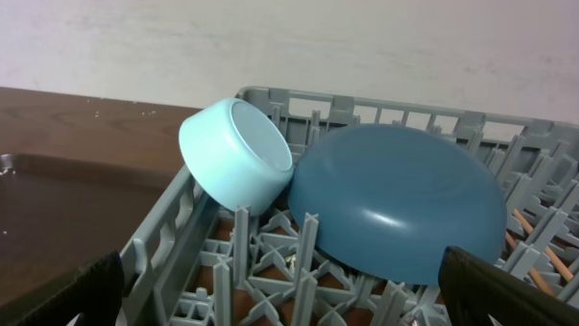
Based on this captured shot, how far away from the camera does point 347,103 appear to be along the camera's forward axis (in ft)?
1.490

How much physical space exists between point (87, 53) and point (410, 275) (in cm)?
66.1

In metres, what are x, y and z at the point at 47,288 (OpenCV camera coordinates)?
(-0.054, 0.028, 0.068)

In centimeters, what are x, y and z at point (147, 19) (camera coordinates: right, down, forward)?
(-25.5, -25.7, 54.7)

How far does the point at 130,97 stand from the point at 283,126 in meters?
0.353

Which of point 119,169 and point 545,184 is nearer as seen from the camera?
point 119,169

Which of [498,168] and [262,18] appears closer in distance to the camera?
[498,168]

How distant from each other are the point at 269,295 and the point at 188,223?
95 mm

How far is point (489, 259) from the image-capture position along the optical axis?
23.7 centimetres

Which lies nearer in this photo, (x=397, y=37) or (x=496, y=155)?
(x=496, y=155)

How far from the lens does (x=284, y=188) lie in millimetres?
290

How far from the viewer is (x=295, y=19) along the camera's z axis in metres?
0.534

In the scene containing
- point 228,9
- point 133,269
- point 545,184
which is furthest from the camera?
point 228,9

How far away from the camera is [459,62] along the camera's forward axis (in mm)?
550

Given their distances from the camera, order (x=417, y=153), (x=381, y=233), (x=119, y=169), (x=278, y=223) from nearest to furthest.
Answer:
(x=381, y=233) < (x=417, y=153) < (x=278, y=223) < (x=119, y=169)

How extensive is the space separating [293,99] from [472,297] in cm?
44.0

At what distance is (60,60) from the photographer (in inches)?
23.30

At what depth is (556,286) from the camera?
297 millimetres

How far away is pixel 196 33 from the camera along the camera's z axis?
1.816 feet

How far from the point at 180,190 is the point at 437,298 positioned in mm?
195

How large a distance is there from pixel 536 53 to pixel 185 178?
2.012 feet

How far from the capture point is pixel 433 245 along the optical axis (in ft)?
0.735

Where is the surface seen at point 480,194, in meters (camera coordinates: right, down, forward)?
(0.157, 0.026, 0.259)
